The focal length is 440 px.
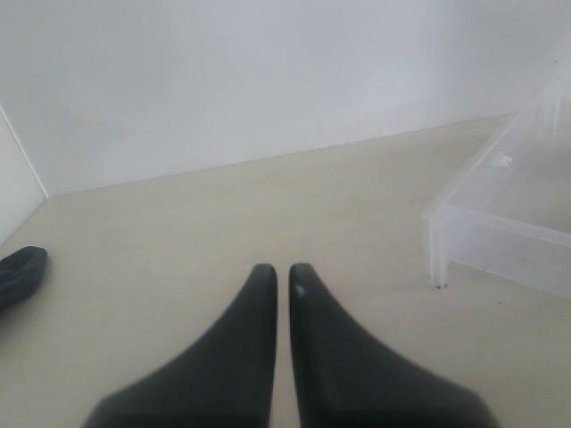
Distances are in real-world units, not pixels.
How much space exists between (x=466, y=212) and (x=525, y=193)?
172 mm

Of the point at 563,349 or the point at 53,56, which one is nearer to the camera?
the point at 563,349

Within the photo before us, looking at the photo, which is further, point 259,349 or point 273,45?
point 273,45

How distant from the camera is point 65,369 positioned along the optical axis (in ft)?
1.294

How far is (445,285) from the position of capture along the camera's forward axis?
15.12 inches

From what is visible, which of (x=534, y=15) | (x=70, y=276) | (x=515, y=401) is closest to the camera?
(x=515, y=401)

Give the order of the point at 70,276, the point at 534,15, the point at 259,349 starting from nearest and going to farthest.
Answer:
the point at 259,349 → the point at 70,276 → the point at 534,15

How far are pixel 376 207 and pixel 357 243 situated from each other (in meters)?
0.075

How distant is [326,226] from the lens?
0.505m

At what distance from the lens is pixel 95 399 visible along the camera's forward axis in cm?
35.7

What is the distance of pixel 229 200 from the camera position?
617mm

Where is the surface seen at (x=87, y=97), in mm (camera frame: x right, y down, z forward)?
(-294, -145, 664)

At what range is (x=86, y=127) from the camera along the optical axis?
690 mm

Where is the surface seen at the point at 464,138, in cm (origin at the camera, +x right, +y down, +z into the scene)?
(26.0, -8.0, 63.6)

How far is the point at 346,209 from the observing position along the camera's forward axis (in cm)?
53.0

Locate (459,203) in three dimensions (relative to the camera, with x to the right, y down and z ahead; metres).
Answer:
(0.148, 0.008, 0.372)

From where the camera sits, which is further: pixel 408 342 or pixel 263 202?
pixel 263 202

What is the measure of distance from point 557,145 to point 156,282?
503 millimetres

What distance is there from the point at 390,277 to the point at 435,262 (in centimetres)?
4.8

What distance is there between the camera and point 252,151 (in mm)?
712

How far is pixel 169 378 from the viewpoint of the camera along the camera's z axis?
0.063 m

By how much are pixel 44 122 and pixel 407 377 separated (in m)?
0.745

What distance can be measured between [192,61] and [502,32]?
0.436m
